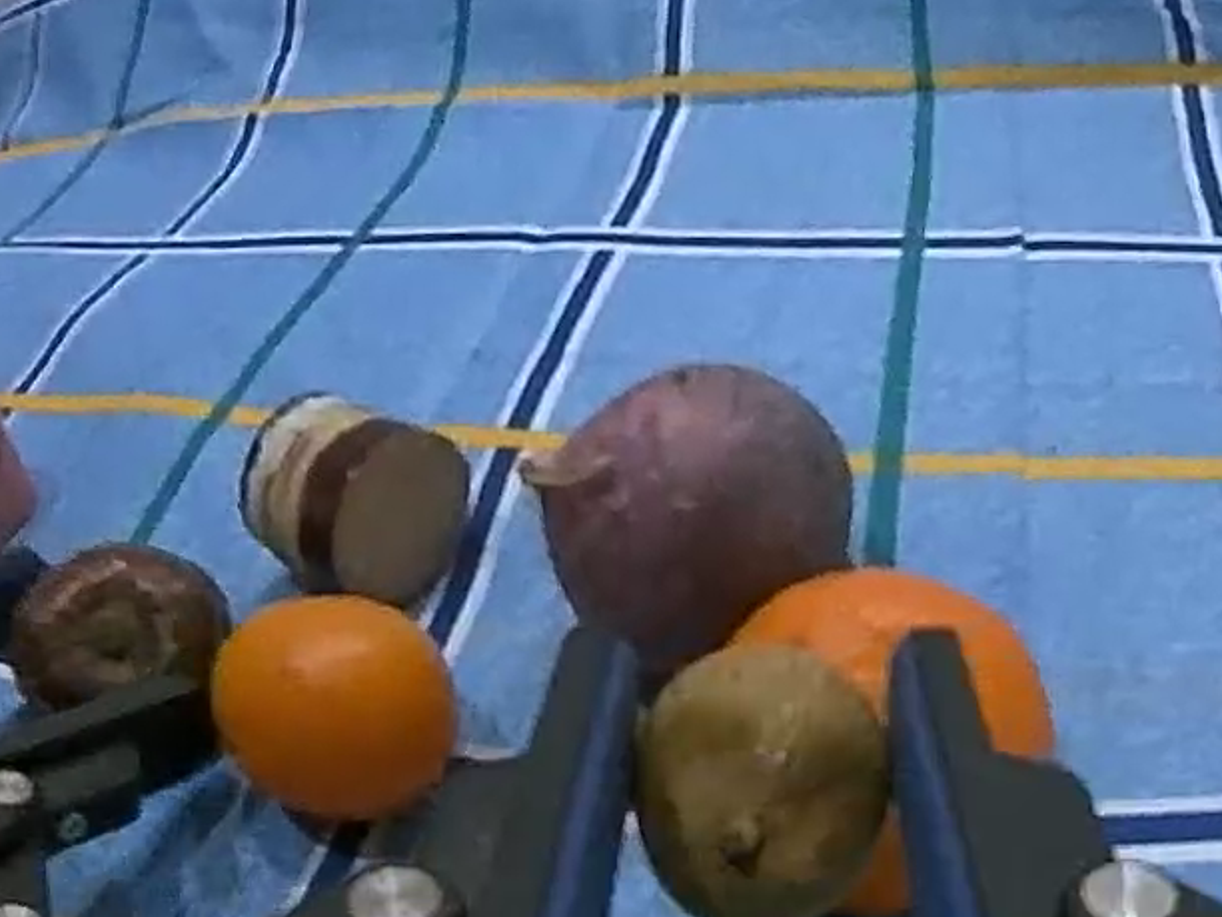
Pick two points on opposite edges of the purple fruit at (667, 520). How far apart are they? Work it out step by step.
Physical size ≈ 4.5 cm
Edges: (564, 587), (825, 420)
Size in the image = sqrt((825 - 564)^2 + (587 - 420)^2) = 310 px
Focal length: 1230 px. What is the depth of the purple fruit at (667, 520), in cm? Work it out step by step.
Depth = focal length * physical size / size in the image = 1230 * 4.5 / 310 = 17.9 cm
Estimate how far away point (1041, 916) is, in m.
0.076
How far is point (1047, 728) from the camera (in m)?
0.148
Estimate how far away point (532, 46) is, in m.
0.390
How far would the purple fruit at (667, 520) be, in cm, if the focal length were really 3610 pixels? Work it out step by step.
Depth = focal length * physical size / size in the image = 3610 * 4.5 / 310 = 52.4 cm
